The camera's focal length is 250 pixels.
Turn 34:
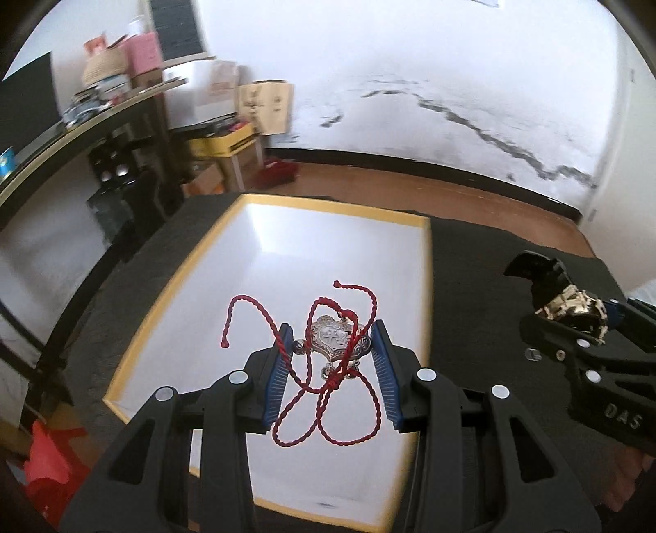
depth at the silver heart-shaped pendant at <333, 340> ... 11.9 cm
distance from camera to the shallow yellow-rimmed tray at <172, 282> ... 22.5 cm
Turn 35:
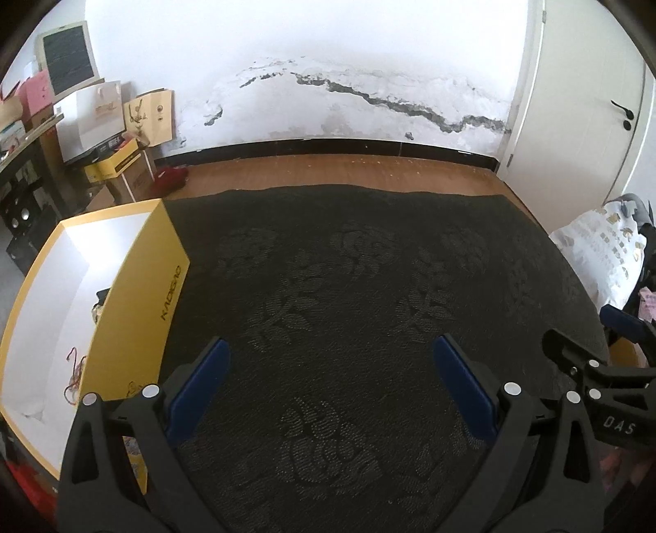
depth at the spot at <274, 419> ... 19.6 cm
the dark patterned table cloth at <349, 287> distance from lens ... 29.7 cm
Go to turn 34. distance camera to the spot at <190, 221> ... 47.2 cm
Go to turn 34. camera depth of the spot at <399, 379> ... 7.9 cm
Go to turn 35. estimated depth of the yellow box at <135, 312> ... 18.4 cm
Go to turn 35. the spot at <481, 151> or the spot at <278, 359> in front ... The spot at <278, 359>
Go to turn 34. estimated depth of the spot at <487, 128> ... 113.7 cm
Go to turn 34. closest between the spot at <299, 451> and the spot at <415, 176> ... The spot at <299, 451>
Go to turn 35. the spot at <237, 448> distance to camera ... 17.4 cm
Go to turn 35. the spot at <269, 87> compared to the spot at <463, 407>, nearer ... The spot at <463, 407>
